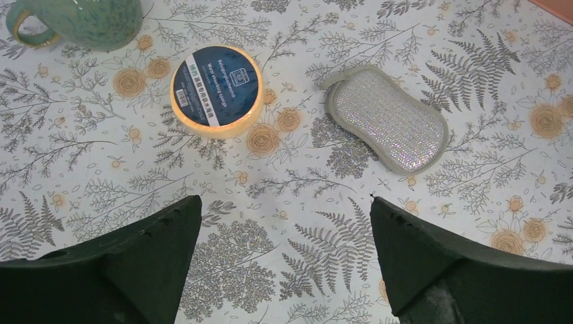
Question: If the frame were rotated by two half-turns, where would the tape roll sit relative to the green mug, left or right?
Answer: right

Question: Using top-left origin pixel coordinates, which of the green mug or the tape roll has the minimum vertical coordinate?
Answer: the green mug

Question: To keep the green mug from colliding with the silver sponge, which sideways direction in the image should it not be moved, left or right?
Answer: right

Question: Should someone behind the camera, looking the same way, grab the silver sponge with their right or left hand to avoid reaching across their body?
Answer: right

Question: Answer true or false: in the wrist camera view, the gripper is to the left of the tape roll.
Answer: false

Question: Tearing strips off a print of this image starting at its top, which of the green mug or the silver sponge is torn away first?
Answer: the green mug

